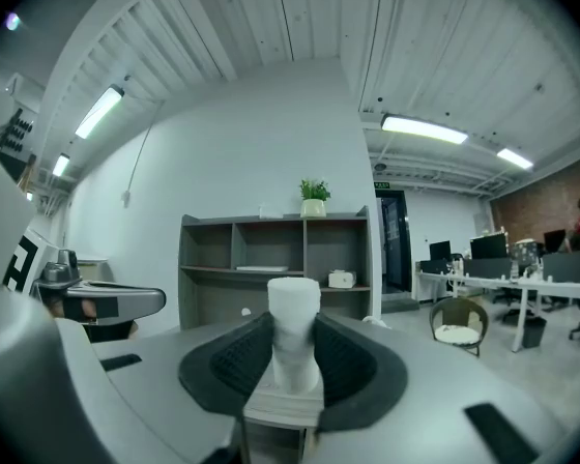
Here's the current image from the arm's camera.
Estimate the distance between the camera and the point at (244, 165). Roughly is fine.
83 centimetres
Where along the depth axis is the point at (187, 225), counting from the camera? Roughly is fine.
69 centimetres
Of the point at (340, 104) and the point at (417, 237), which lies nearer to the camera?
the point at (340, 104)
